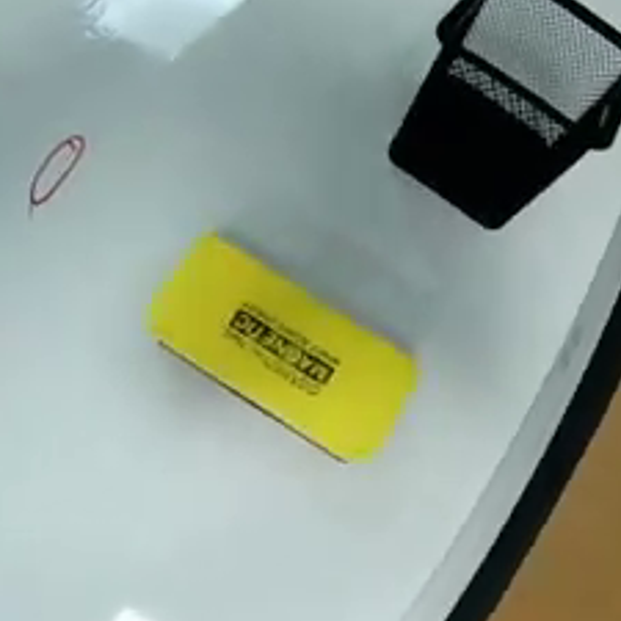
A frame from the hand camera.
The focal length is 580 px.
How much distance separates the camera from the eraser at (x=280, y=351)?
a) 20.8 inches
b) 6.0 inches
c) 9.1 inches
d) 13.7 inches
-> c
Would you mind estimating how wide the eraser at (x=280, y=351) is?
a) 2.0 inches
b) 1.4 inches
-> a
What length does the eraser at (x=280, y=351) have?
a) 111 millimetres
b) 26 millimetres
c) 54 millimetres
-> a
